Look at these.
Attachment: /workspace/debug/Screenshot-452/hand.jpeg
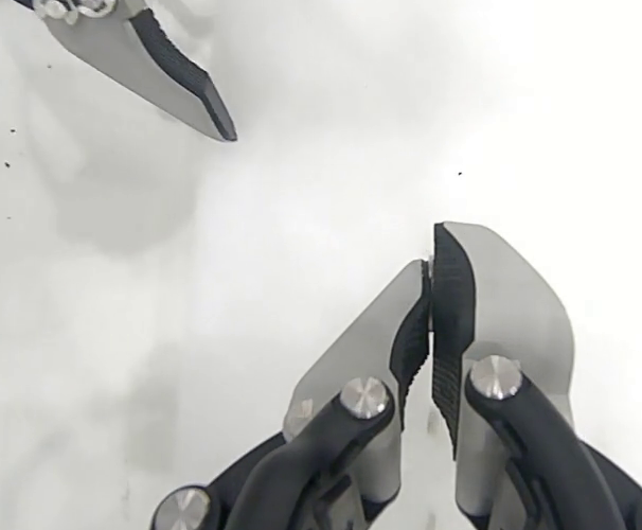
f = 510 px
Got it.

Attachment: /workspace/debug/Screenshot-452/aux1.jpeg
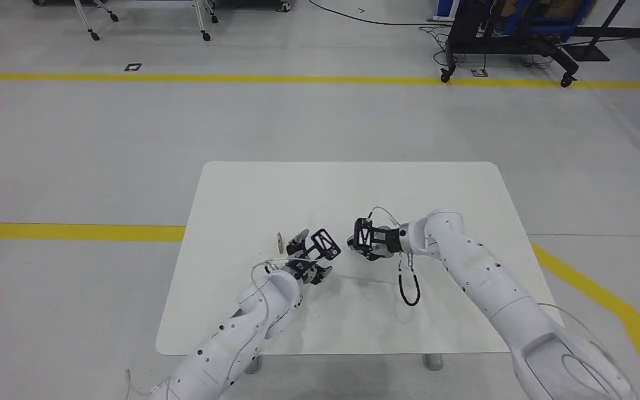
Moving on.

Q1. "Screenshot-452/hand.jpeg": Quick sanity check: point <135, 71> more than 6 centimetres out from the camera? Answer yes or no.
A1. Yes

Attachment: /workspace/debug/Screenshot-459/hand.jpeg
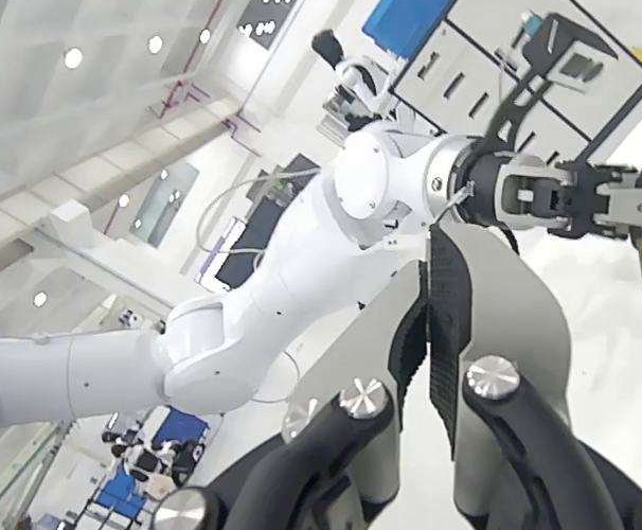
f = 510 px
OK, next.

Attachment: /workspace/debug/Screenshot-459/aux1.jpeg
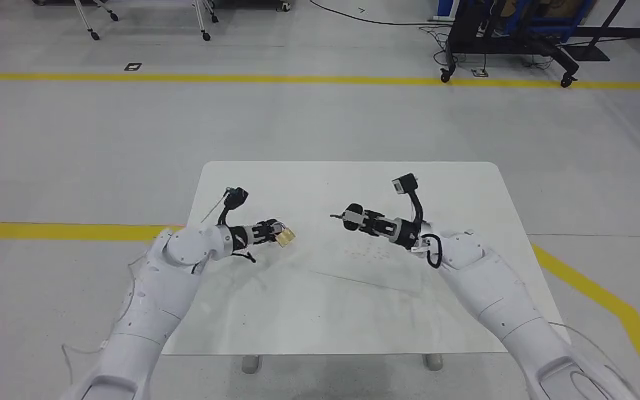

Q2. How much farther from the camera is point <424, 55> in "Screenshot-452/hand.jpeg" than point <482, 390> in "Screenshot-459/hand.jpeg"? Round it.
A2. 8 centimetres

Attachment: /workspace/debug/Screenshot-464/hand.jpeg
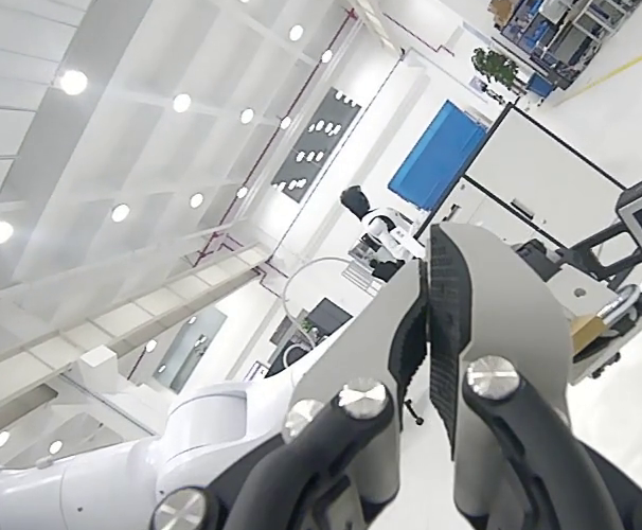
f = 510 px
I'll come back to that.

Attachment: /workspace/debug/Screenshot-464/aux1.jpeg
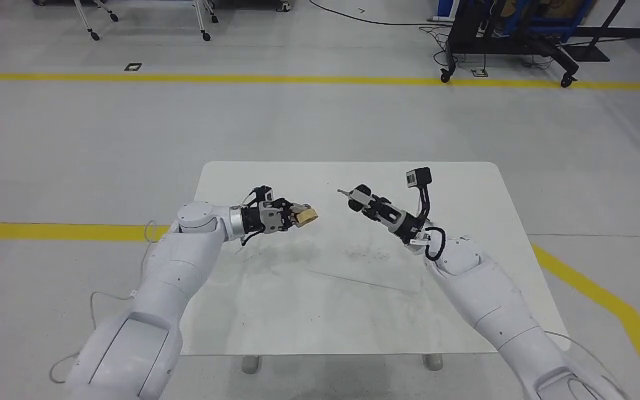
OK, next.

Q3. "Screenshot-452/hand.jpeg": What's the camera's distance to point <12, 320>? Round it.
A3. 17 centimetres

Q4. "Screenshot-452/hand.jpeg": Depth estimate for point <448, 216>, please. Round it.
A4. 16 centimetres

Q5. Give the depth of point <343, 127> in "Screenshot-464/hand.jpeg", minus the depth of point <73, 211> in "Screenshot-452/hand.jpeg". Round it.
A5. 706 centimetres

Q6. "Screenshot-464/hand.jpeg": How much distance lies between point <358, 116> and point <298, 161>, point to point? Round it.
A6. 109 centimetres

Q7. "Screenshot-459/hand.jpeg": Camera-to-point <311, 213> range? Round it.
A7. 57 centimetres

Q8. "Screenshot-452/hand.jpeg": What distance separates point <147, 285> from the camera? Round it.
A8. 17 centimetres

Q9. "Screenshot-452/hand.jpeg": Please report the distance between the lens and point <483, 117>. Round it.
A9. 17 centimetres

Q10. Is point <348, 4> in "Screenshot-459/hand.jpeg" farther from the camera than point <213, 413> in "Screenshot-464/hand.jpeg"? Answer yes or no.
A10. Yes

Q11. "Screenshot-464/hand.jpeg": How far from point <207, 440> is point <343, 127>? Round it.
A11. 706 centimetres

